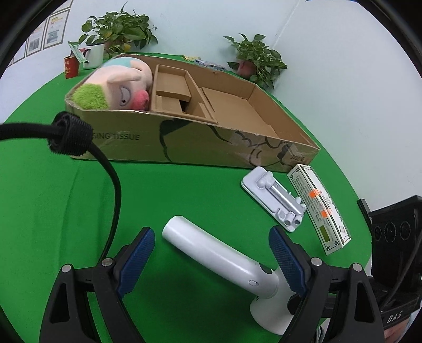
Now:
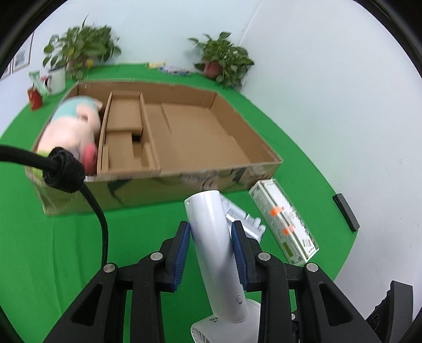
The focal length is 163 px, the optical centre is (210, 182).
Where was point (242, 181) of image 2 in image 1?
[284, 160]
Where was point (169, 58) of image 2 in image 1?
[204, 54]
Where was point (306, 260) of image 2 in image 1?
[342, 245]
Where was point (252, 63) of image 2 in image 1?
[285, 67]
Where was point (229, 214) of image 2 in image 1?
[274, 186]
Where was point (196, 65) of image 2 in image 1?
[229, 64]
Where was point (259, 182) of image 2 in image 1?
[299, 165]
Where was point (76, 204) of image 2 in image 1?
[113, 146]
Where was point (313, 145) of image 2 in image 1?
[340, 150]
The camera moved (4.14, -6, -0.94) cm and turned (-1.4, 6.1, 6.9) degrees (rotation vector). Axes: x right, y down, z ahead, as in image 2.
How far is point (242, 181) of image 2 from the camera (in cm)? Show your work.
In image 1: (284, 160)
Lens distortion: too large to triangulate
Depth by eye ≈ 29.3 cm
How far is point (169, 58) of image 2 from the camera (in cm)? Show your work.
In image 1: (204, 54)
Lens distortion: too large to triangulate
Depth by eye ≈ 89.5 cm
